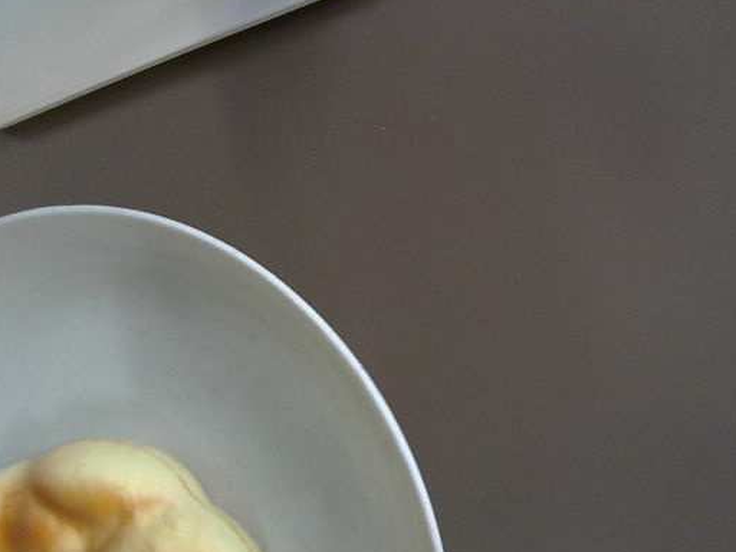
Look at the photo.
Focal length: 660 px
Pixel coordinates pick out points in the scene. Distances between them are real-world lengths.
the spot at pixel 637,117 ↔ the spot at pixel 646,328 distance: 0.10 m
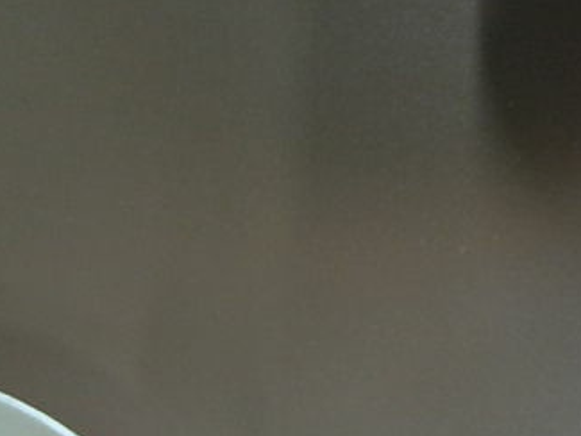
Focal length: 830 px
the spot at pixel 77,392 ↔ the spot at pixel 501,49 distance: 0.16 m
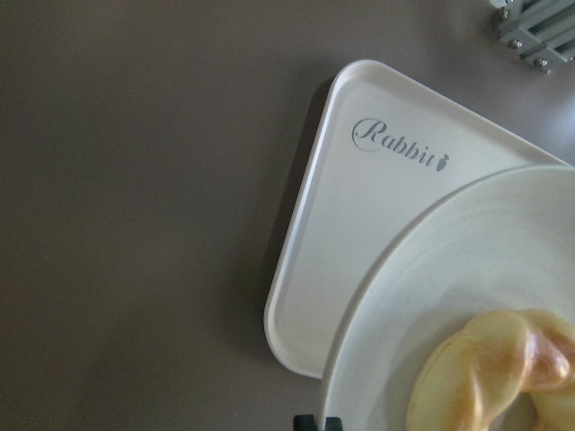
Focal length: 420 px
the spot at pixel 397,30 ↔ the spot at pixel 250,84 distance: 0.14 m
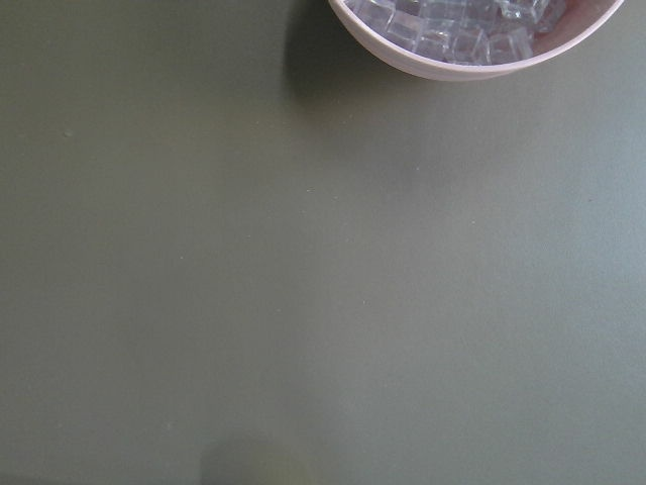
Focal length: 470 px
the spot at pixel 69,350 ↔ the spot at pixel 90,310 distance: 0.03 m
